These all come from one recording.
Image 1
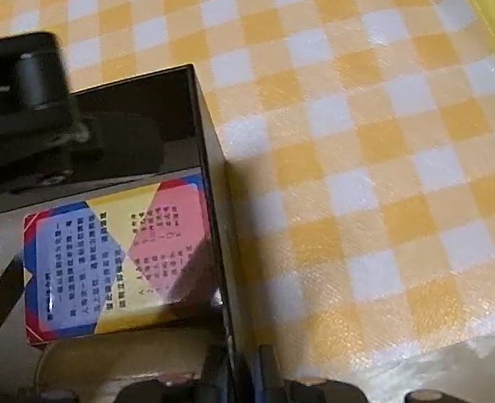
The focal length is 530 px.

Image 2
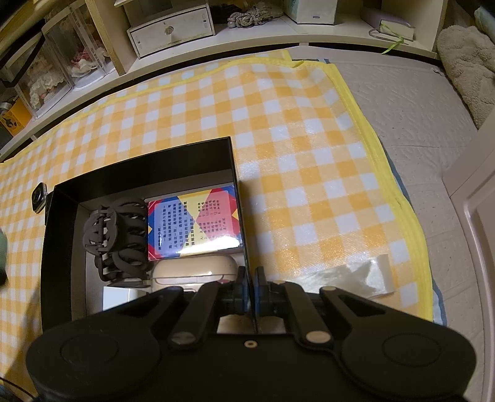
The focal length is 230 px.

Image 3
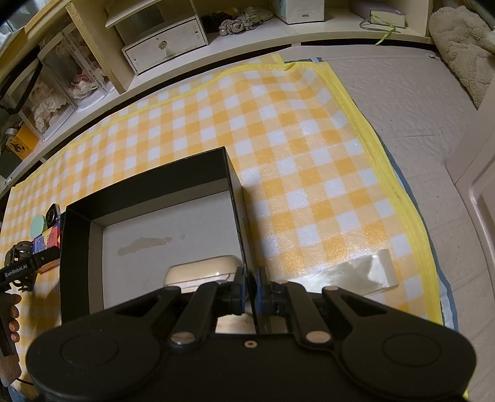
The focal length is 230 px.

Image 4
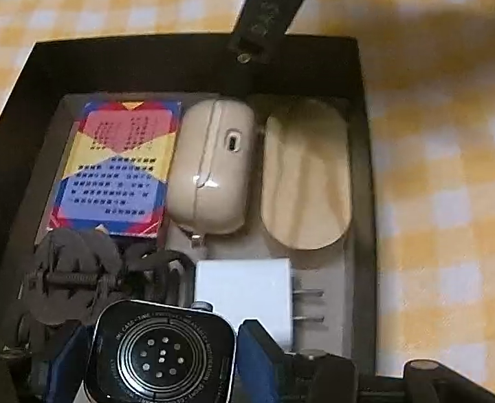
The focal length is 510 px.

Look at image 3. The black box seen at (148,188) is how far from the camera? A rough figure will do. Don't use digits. twenty-one centimetres
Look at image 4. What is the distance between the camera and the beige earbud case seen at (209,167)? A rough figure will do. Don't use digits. twenty-four centimetres
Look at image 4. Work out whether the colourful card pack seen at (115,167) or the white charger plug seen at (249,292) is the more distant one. the colourful card pack
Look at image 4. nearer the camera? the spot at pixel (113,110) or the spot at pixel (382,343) the spot at pixel (382,343)
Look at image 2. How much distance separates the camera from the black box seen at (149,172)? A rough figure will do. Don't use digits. twenty centimetres
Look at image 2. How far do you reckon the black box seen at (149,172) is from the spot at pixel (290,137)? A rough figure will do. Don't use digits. fifteen centimetres
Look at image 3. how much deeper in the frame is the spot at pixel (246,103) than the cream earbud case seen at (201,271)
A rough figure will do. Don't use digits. nine centimetres
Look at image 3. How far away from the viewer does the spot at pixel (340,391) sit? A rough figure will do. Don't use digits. four centimetres
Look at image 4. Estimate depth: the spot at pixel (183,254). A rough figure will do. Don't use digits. twenty-three centimetres
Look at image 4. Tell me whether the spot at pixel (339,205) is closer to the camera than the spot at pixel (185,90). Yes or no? yes
